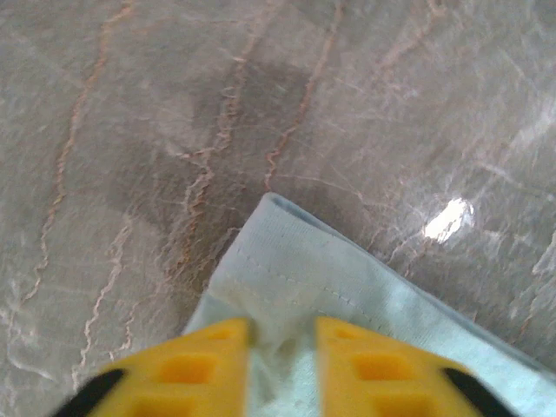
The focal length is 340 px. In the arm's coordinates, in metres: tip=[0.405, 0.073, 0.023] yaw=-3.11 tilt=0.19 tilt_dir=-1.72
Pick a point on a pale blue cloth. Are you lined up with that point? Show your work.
Pale blue cloth: at (288, 271)
Spot straight below the gripper: (282, 333)
Error right in the image: about 0.002 m
Error up in the image: about 0.020 m
Image right, in the arm's axes = (cos(yaw), sin(yaw)) = (cos(-3.11), sin(-3.11)) = (-1.000, -0.032)
Image up, in the arm's axes = (-sin(yaw), cos(yaw)) = (0.032, -1.000)
Move = error right * image right + error up * image up = 0.002 * (-1.000, -0.032) + 0.020 * (0.032, -1.000) = (-0.001, -0.020) m
Target = tip + move = (0.405, 0.073) + (-0.001, -0.020) = (0.404, 0.053) m
Distance to move = sqrt((-0.001)^2 + (-0.020)^2) = 0.02002 m
Lined up (within 0.02 m)? 0.02002 >= 0.02, so no
